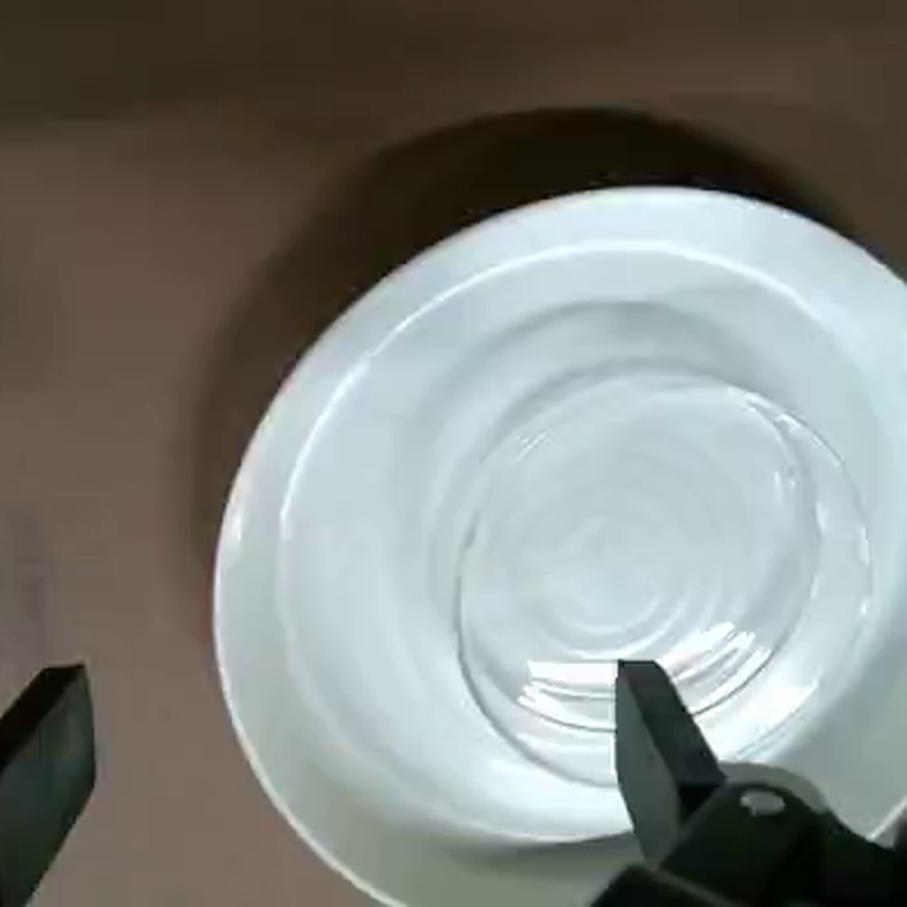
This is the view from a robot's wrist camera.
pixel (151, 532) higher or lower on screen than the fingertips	Higher
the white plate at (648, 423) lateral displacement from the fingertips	64 mm to the right
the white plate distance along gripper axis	55 mm
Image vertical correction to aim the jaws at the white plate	Up
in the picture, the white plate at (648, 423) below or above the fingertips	Above
